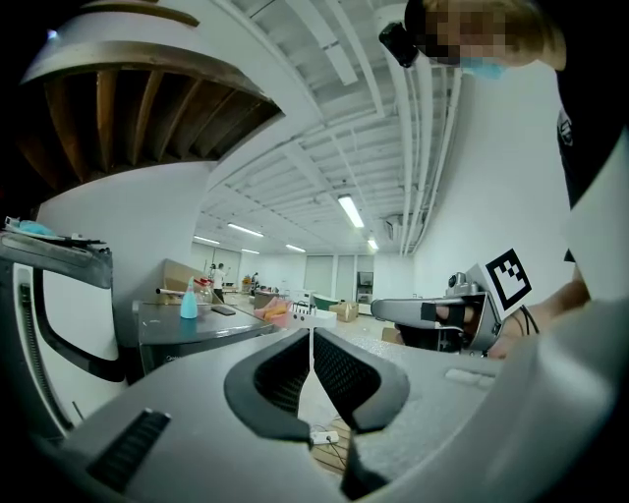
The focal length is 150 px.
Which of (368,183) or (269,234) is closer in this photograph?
(368,183)

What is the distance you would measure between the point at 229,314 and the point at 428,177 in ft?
8.491

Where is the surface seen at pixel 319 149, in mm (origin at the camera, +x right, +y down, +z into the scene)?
(105, -1311, 1659)

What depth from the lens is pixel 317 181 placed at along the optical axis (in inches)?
78.37

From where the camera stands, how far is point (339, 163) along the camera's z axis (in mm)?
1872

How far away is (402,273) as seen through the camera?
16.195 feet

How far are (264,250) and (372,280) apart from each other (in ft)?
15.095

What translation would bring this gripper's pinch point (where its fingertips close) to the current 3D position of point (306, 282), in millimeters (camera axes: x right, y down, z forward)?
(-235, 1192, 5840)

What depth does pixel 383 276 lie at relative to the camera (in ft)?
17.044

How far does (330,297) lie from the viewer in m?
5.537

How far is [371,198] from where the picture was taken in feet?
8.593

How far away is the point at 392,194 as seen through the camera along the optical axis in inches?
92.43

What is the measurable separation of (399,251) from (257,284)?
591.6 centimetres

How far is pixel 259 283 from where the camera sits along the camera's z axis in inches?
239.10

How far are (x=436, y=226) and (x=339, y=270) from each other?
157.72 inches

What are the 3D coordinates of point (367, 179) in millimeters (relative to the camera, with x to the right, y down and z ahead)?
(872, -1151, 2101)

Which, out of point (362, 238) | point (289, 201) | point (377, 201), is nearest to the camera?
point (377, 201)

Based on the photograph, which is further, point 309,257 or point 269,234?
point 309,257

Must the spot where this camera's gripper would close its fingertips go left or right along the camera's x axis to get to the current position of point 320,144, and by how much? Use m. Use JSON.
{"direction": "right", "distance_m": 0.105}

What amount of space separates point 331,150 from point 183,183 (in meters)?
1.921

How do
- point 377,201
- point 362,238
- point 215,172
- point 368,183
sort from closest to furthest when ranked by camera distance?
point 215,172, point 368,183, point 377,201, point 362,238

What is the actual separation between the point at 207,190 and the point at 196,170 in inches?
30.36

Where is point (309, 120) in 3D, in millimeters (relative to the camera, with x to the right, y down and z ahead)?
(-22, -1152, 1031)

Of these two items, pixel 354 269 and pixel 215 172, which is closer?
pixel 215 172

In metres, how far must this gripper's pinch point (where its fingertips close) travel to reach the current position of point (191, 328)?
0.664

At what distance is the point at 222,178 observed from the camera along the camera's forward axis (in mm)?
1909

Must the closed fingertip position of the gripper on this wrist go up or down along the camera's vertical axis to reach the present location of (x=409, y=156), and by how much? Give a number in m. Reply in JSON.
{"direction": "up", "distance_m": 0.964}
